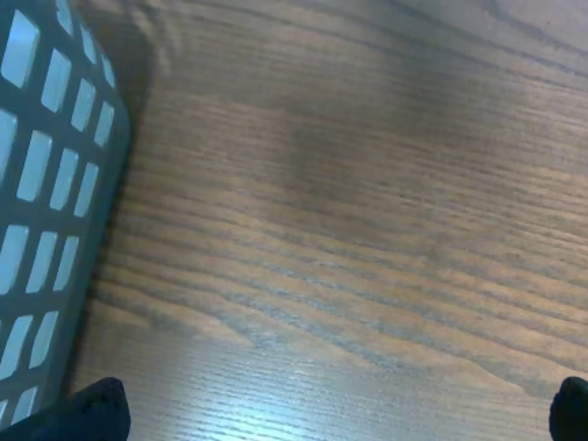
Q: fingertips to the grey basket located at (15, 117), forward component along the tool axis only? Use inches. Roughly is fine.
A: 3
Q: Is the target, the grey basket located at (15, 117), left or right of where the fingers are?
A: left
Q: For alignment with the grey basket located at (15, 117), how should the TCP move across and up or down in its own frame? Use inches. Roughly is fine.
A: 4 left; 2 up
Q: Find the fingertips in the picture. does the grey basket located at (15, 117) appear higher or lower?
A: higher
